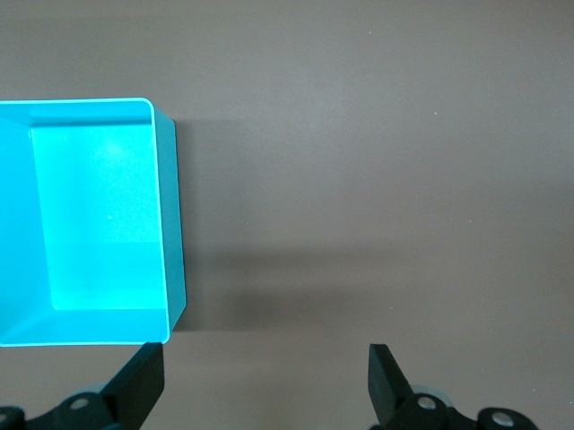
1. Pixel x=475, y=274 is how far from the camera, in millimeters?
551 millimeters
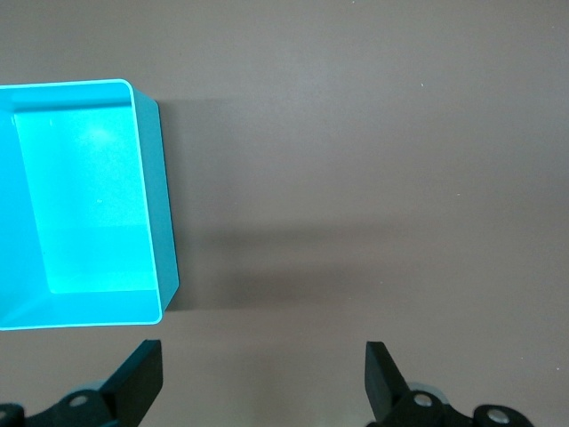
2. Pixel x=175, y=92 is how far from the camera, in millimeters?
511 millimeters
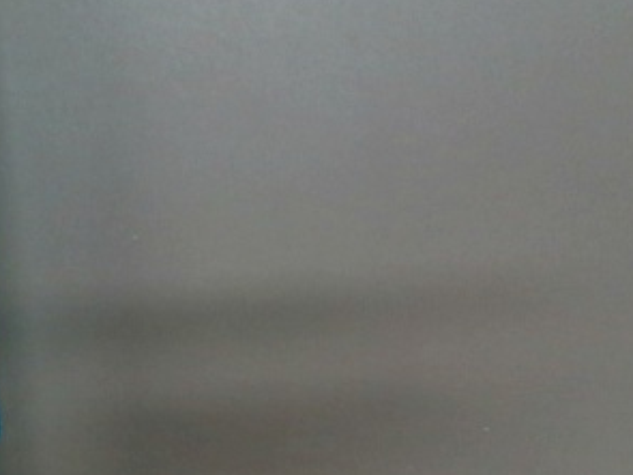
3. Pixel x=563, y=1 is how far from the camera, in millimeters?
527 millimeters
